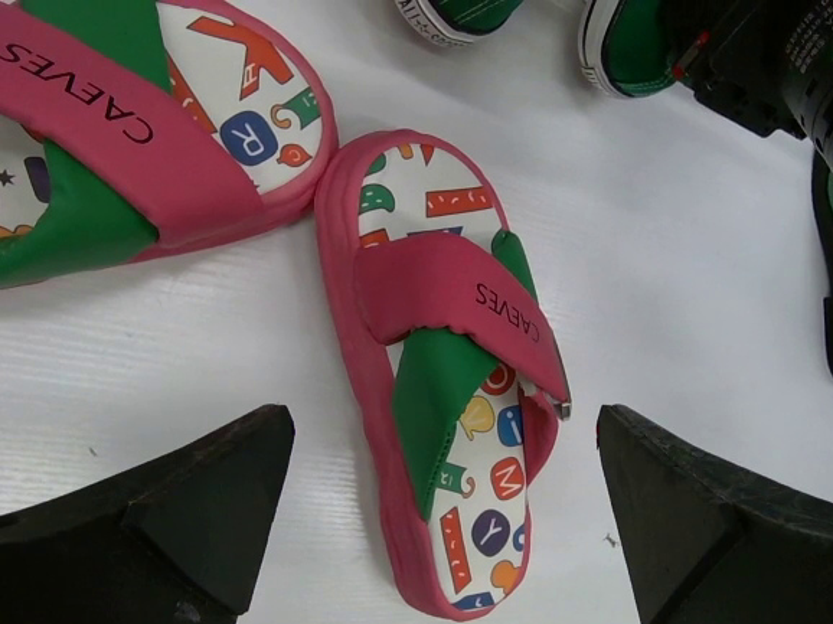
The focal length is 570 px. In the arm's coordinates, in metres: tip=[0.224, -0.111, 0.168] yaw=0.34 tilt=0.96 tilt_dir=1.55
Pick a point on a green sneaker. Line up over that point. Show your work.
Green sneaker: pixel (623, 39)
Going straight down, the gripper lands at: (315, 382)
Error right in the picture: about 0.148 m
Error up in the picture: about 0.180 m
Picture right, in the arm's axes = (cos(yaw), sin(yaw)) = (cos(0.34), sin(0.34)) = (0.943, 0.333)
Picture up, in the arm's axes = (-sin(yaw), cos(yaw)) = (-0.333, 0.943)
Move = error right * picture right + error up * picture up = 0.148 * (0.943, 0.333) + 0.180 * (-0.333, 0.943) = (0.080, 0.219) m
New position = tip + move = (0.224, -0.111) + (0.080, 0.219) = (0.304, 0.108) m
Length of the move = sqrt(0.080^2 + 0.219^2) = 0.233 m
Lined up before moving (within 0.02 m)? 0.233 >= 0.02, so no
